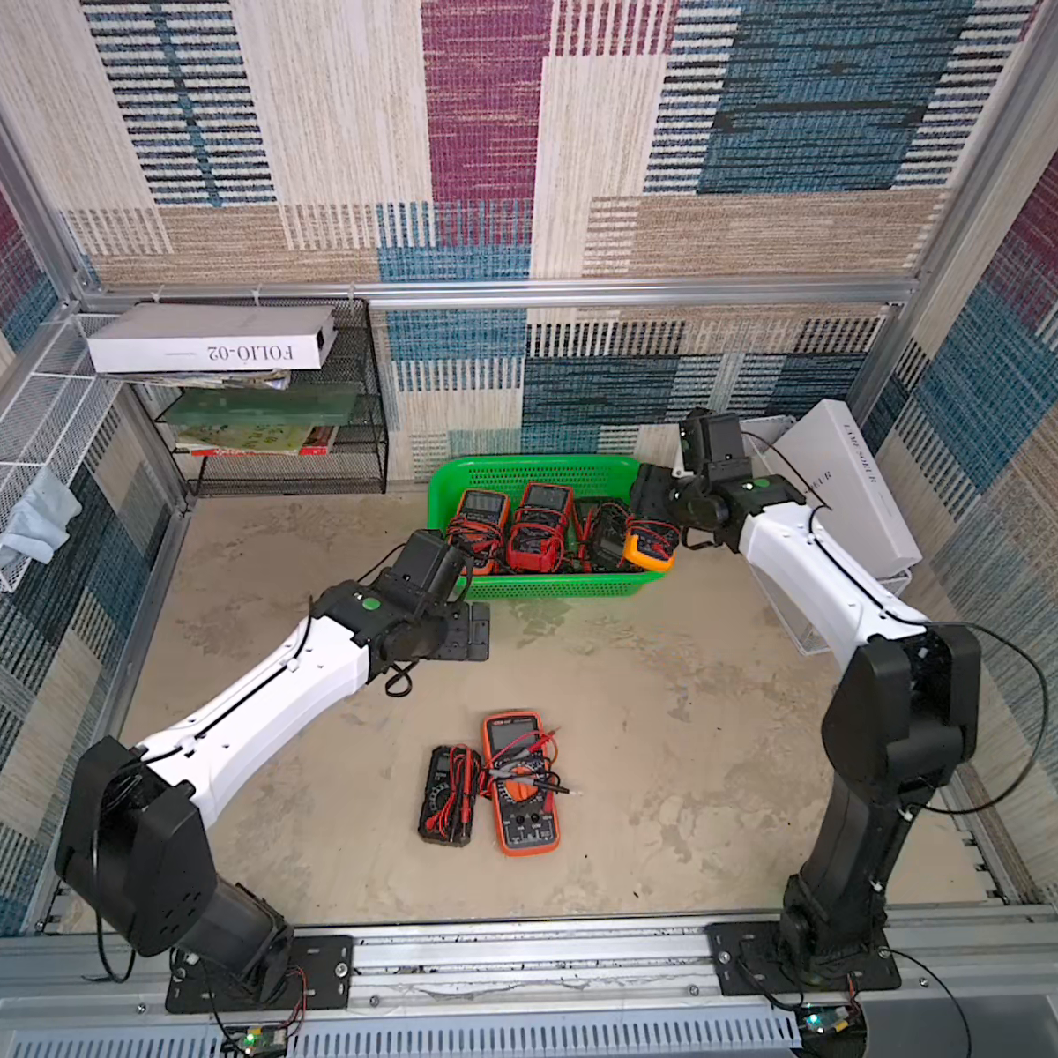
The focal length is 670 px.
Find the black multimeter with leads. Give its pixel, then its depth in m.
(455, 773), 0.855 m
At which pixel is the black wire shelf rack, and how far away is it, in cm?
(324, 431), 106.1 cm
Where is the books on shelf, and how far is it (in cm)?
(204, 420), 94.2 cm
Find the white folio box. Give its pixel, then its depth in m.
(307, 331), 0.809 m
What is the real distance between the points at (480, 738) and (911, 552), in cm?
60.8
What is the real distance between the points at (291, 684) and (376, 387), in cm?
67.0
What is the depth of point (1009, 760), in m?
0.844
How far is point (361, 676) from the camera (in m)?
0.563
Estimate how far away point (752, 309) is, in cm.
101.2
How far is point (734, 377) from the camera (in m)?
1.110
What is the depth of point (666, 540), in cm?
89.4
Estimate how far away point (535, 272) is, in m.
0.958
